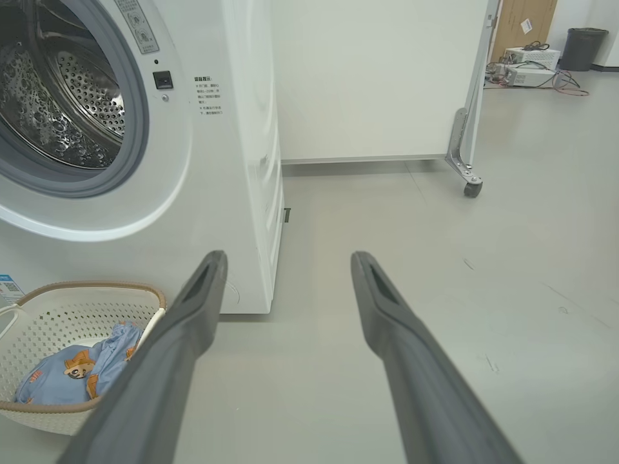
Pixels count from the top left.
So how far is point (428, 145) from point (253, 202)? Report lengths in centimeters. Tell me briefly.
They're about 81.5 cm apart.
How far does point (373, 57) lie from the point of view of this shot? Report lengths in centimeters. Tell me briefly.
The depth is 96.1 cm.
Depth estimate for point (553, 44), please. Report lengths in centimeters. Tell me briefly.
Around 271.4 cm.
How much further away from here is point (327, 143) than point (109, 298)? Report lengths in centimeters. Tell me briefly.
Around 55.3 cm deeper.
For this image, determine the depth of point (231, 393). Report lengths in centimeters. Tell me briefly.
Somewhere near 49.5 cm.
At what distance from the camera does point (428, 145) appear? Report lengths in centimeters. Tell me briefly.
The camera is 109.3 cm from point (428, 145).
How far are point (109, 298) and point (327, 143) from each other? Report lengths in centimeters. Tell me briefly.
Estimated: 80.4 cm.
